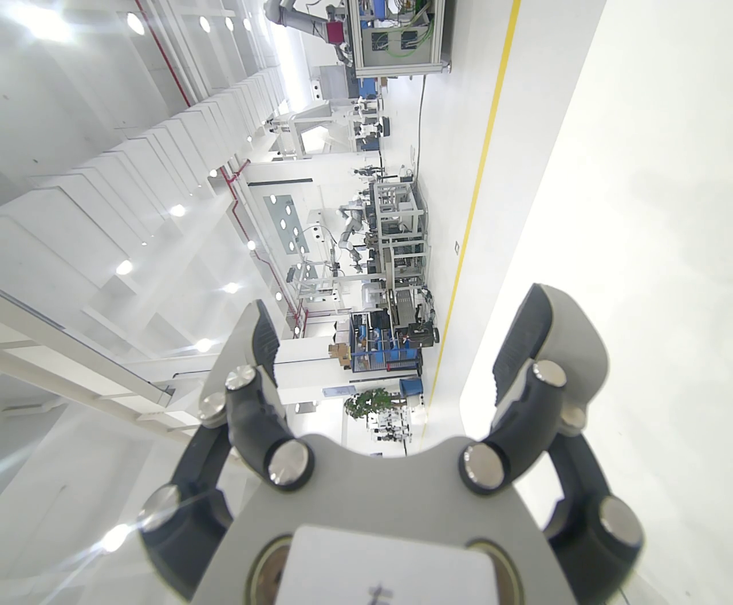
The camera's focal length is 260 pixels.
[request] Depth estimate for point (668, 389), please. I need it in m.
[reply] 0.20
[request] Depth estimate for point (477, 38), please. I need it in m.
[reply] 2.04
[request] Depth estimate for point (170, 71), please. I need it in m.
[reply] 3.85
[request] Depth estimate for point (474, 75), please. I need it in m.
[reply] 2.16
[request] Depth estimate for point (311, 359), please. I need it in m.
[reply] 5.85
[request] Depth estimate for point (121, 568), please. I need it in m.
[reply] 3.34
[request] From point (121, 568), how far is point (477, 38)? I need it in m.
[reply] 7.33
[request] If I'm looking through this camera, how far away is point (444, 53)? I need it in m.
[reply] 2.76
